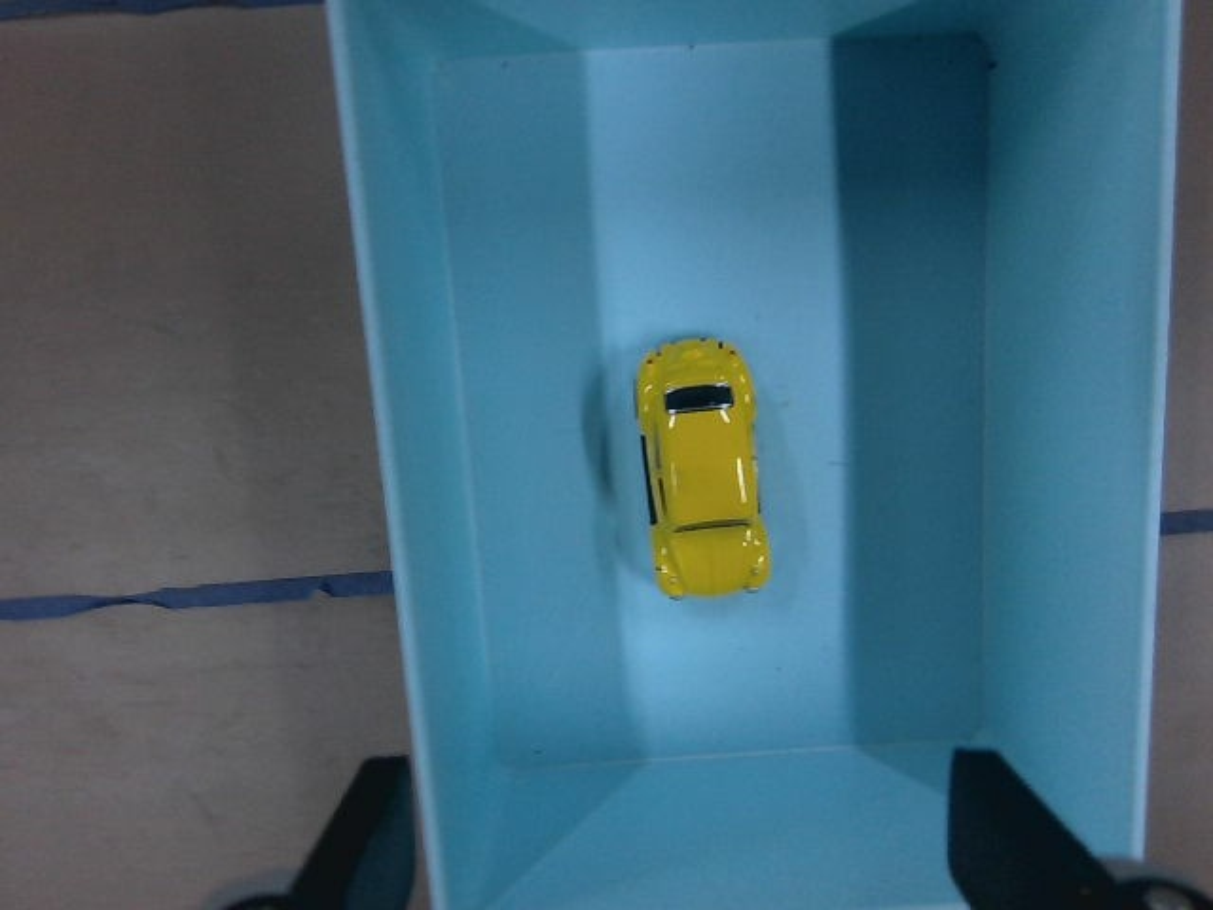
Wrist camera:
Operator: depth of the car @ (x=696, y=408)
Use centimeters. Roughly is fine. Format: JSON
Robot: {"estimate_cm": 33}
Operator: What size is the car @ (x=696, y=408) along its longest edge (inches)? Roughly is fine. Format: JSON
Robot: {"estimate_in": 4}
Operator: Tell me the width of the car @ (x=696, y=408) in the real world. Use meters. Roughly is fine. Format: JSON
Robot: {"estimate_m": 0.04}
